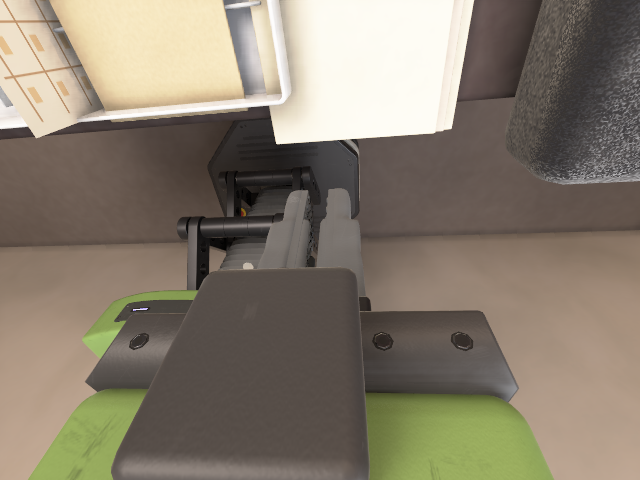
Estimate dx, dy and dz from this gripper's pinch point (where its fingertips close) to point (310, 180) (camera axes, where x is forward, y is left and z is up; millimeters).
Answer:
(609, 26, 144)

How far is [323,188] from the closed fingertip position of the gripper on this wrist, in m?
0.855

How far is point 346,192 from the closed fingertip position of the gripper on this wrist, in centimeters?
2.1

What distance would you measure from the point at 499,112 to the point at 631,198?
71.7cm

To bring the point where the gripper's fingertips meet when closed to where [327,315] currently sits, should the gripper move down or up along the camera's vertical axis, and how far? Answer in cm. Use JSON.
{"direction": "down", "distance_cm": 2.8}

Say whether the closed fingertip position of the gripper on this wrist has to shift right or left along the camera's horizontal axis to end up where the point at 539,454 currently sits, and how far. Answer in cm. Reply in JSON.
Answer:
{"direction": "right", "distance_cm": 3.7}

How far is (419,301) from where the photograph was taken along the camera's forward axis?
42.11 inches

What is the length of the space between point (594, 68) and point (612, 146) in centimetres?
7.7

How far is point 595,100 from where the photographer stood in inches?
9.96

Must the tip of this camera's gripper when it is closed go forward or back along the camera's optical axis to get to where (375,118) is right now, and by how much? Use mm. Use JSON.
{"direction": "forward", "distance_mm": 220}

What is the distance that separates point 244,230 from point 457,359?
0.561 metres

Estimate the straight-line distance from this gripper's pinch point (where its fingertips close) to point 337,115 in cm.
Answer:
26.8

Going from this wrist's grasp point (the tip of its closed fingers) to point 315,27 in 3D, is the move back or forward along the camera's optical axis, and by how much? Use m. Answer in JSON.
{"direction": "forward", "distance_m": 0.166}

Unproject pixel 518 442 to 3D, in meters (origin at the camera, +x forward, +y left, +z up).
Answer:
(0.049, -0.034, -0.035)

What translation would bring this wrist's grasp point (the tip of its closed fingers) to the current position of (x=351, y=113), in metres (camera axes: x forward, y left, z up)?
(0.219, -0.041, 0.151)

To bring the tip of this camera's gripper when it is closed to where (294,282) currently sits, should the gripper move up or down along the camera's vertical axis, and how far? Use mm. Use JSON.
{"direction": "down", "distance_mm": 24}

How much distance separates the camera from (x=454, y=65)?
0.344 m

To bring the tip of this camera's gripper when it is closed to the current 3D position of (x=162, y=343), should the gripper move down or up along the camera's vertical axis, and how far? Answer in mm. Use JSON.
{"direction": "down", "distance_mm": 42}

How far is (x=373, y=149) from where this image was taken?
3.754ft

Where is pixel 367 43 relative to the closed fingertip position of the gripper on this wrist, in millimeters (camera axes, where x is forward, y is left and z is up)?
(171, -54, 210)
